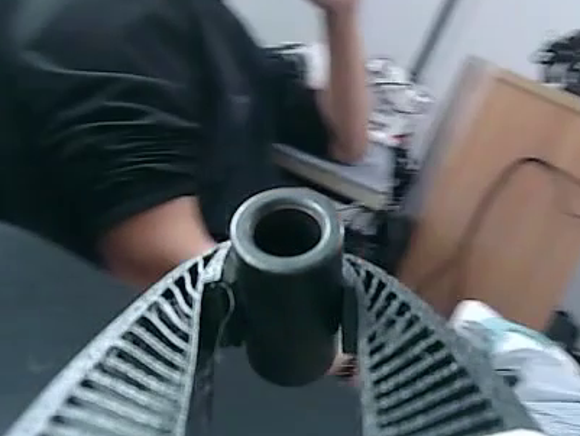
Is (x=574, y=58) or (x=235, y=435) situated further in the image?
(x=574, y=58)

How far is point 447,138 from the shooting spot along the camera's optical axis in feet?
3.993

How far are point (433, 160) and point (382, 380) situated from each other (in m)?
1.192

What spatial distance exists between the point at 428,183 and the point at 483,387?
116.4 centimetres

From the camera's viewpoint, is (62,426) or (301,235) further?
(301,235)

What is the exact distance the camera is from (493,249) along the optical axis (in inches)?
48.39

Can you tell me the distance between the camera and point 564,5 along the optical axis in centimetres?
193.0

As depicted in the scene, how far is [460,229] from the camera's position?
122.3 cm

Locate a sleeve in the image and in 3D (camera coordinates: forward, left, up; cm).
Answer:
(287, 297), at (11.6, 0.0, -1.4)

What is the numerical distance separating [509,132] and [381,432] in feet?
3.742

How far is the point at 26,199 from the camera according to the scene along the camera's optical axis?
1.810 ft

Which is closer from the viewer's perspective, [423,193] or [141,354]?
[141,354]

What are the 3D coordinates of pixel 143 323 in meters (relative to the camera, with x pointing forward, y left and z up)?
(0.108, 0.023, -0.017)

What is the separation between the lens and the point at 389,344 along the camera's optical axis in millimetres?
104

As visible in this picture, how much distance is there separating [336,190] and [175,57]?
1.087ft

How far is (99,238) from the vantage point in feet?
1.765

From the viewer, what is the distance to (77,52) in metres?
0.528

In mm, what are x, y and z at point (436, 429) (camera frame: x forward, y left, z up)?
(89, -19, -28)
